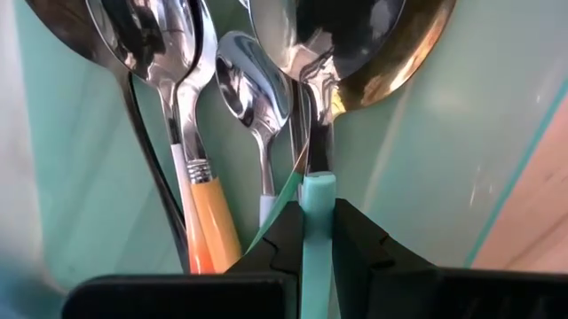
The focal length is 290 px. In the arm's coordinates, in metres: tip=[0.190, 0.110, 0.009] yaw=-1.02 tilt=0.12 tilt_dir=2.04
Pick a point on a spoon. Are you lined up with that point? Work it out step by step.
Spoon: at (62, 13)
Where the gripper would land: (315, 185)
Gap right in the picture ≈ -0.098 m
Gap up in the picture ≈ 0.073 m
Picture right, in the arm's axes = (cos(yaw), sin(yaw)) = (cos(-1.02), sin(-1.02)) = (0.523, -0.852)
Picture up, in the arm's axes = (-sin(yaw), cos(yaw)) = (0.852, 0.523)
Move = gap right * picture right + gap up * picture up = -0.098 * (0.523, -0.852) + 0.073 * (0.852, 0.523) = (0.011, 0.122) m
New position = tip + move = (0.190, 0.110) + (0.011, 0.122) = (0.201, 0.232) m
Length of the move = sqrt(0.011^2 + 0.122^2) = 0.122 m
Lined up (within 0.02 m)? 0.122 >= 0.02, so no
